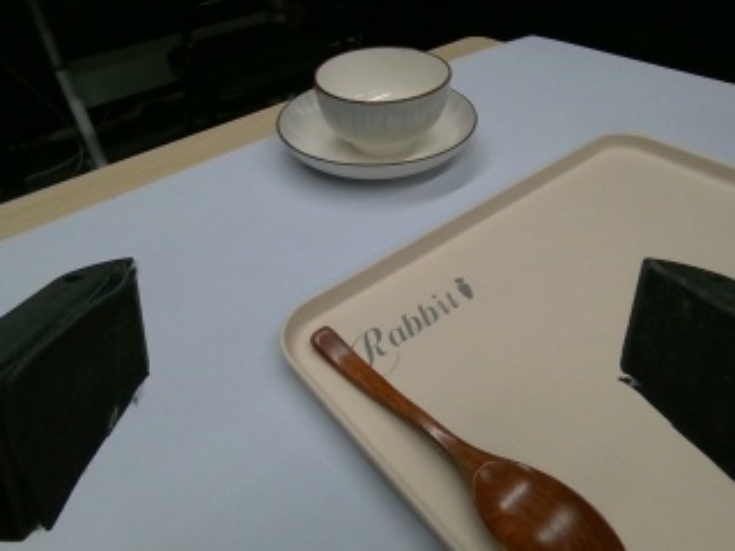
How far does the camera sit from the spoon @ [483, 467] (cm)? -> 22.7cm
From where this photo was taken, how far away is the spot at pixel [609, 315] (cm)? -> 31.1cm
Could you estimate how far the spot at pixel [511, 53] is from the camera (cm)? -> 64.6cm
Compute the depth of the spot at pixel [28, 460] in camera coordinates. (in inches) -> 2.3in
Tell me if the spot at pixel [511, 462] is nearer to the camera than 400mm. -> yep
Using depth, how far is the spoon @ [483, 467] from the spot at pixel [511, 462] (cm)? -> 1.3cm
